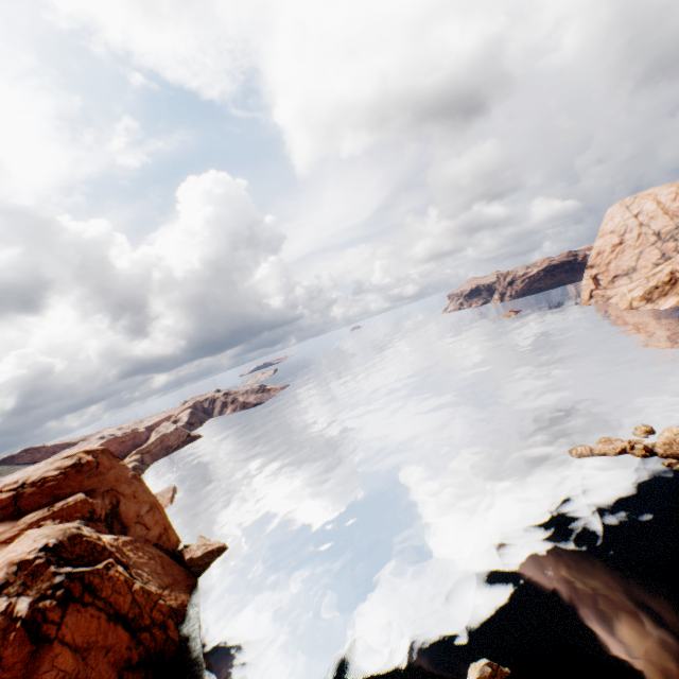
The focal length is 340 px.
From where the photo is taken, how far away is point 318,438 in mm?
77125

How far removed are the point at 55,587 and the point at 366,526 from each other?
96.4 ft

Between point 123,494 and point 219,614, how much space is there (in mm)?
23424

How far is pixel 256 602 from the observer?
1395 inches

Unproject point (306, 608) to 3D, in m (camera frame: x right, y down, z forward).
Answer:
(-3.19, 25.67, 32.41)

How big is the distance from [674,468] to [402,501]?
27.7 metres

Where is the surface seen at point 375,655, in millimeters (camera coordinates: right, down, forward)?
(2707, 24041, 25859)

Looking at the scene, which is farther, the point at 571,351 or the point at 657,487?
the point at 571,351

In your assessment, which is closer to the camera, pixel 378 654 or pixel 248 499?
pixel 378 654

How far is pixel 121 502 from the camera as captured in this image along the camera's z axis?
156 ft

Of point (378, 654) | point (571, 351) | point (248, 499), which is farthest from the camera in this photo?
point (571, 351)

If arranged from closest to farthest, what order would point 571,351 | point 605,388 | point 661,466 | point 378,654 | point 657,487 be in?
point 378,654, point 657,487, point 661,466, point 605,388, point 571,351

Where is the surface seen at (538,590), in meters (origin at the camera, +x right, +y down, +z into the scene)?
(15.34, 19.35, 26.19)

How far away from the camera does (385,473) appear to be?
51406mm

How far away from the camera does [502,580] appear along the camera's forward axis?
28016 millimetres

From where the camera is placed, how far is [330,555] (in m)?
38.3

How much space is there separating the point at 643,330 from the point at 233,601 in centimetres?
8701

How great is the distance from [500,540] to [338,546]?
57.7 ft

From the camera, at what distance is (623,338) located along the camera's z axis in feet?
229

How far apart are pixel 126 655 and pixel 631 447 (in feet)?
172

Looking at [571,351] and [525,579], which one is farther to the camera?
[571,351]

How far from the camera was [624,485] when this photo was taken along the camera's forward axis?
108 feet

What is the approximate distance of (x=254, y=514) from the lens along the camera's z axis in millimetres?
53969
